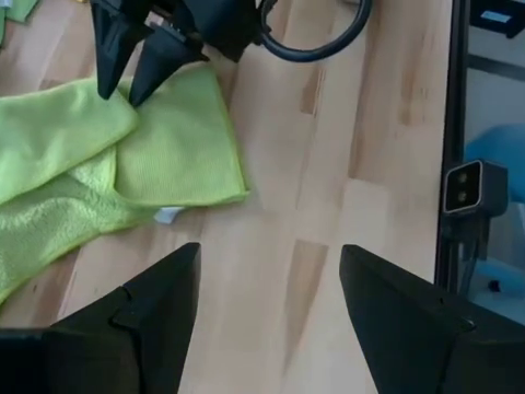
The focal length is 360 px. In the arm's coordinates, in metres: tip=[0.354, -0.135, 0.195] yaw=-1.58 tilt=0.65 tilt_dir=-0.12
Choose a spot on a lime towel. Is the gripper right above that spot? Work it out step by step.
Lime towel: pixel (90, 164)
Where the gripper would land: (238, 291)
Offset right in the picture ≈ -0.134 m
Offset up in the picture ≈ 0.109 m
Picture right, in the arm's axes = (cos(yaw), sin(yaw)) = (cos(-1.58), sin(-1.58)) = (-0.009, -1.000)
Picture up, in the arm's axes = (-sin(yaw), cos(yaw)) = (1.000, -0.009)
Move = offset right × picture right + offset up × picture up = -0.134 × (-0.009, -1.000) + 0.109 × (1.000, -0.009) = (0.110, 0.133) m
New position = tip + move = (0.354, -0.135) + (0.110, 0.133) = (0.464, -0.002) m
Length of the move = √(0.110² + 0.133²) = 0.173 m
Lined up (within 0.02 m)? 0.173 ≥ 0.02, so no
